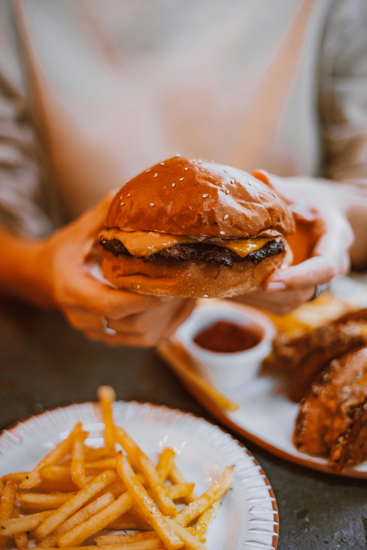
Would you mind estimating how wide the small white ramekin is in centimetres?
7.1cm
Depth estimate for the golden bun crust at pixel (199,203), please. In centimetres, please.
24.9cm
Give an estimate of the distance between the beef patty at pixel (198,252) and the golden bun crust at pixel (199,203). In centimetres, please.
2.9cm
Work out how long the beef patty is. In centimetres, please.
10.2cm
